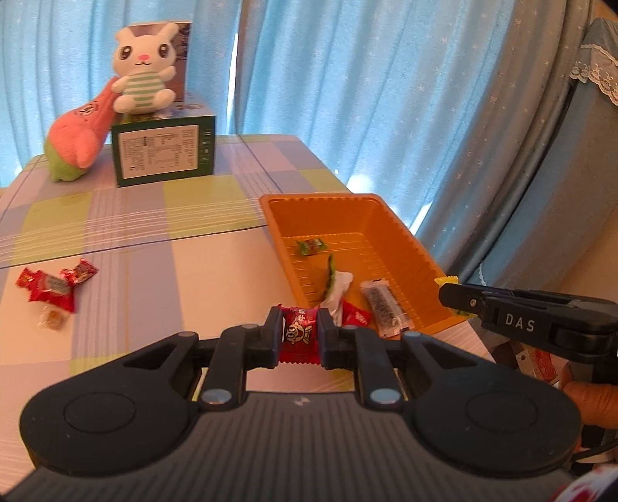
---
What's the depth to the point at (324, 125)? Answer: Estimated at 86.6 cm.
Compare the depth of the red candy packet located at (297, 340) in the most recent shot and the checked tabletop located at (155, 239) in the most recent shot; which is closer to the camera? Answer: I'd say the red candy packet.
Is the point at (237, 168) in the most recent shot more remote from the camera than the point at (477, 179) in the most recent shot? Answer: No
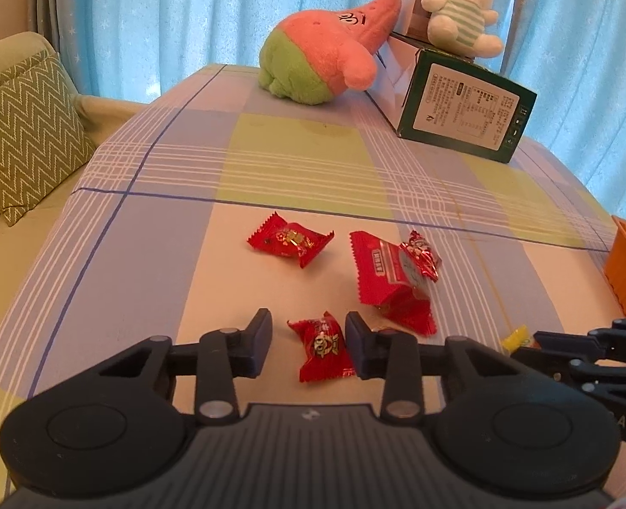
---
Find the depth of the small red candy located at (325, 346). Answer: Approximately 15.6 cm.
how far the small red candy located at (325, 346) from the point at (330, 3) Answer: About 76.7 cm.
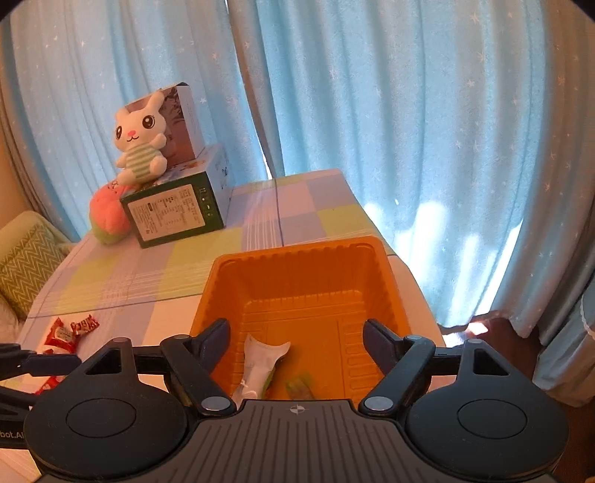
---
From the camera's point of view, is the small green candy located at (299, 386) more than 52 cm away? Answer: No
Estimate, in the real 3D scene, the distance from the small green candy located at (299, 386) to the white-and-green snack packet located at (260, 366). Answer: roughly 4.6 cm
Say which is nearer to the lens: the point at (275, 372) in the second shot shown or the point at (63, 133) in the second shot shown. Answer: The point at (275, 372) in the second shot shown is in front.
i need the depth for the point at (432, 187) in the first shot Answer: It's about 102.6 cm away.
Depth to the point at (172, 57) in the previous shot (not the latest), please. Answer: 74.3 cm.
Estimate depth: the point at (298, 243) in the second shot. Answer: About 20.2 cm.
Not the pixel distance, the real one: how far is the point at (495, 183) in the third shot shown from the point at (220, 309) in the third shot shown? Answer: I get 77.8 cm.
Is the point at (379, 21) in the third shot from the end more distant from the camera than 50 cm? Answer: Yes
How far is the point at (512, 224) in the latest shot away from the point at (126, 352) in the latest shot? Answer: Close to 99.7 cm.
